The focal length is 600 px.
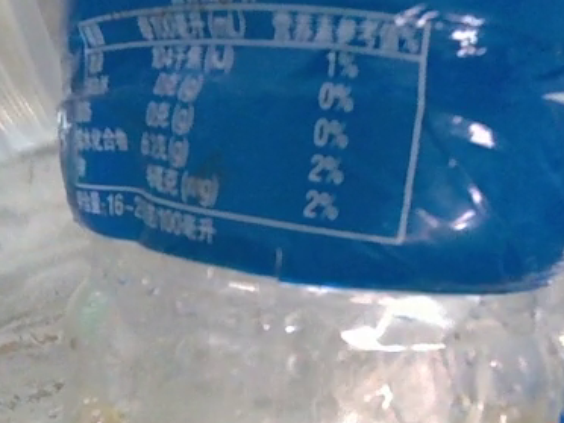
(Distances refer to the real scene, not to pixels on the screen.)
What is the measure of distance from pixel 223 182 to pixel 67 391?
0.096 m

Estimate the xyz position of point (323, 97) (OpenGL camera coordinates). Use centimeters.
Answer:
(0.4, 1.0, -5.1)

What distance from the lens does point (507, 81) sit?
0.053 meters

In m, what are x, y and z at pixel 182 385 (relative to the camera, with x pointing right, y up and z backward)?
(-0.010, -0.017, -0.058)

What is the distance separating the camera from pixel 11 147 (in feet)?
0.322

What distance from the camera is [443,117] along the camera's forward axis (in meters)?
0.052

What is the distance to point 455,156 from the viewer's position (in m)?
0.052

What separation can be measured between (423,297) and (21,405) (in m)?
0.107

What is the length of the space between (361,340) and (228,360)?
0.013m

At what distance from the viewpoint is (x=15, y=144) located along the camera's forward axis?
9.8 centimetres

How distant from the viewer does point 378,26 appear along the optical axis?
1.98 inches

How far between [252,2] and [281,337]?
0.031 metres

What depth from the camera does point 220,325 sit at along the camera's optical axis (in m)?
0.058

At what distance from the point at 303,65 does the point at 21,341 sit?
0.105 metres

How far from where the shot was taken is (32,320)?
0.424 ft

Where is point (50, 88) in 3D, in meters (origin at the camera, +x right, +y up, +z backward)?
(-0.037, 0.019, -0.094)

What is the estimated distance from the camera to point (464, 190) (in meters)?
0.052

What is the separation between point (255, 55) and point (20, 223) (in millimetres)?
96
